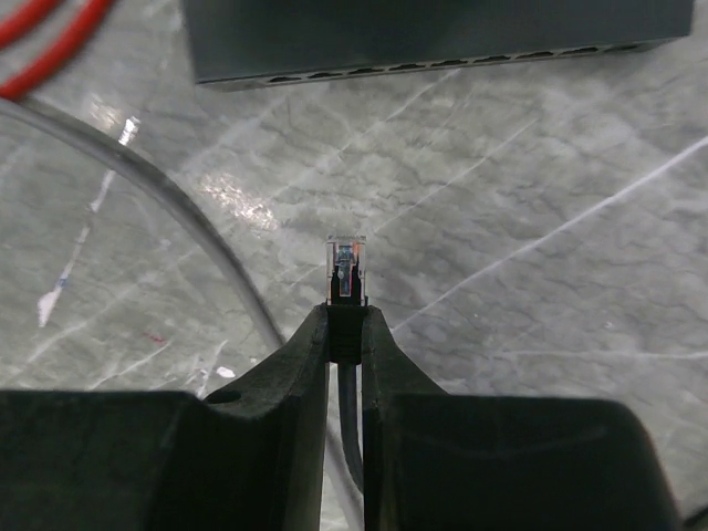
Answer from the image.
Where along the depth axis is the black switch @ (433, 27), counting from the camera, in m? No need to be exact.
0.14 m or so.

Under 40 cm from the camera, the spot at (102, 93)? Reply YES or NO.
YES.

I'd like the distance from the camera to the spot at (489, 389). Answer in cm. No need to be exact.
It's 20 cm away.

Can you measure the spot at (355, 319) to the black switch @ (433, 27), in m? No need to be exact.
Somewhere around 0.09 m.

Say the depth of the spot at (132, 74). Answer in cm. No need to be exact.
I'd estimate 17 cm.

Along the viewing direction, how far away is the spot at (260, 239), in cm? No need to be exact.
I'd say 18 cm.

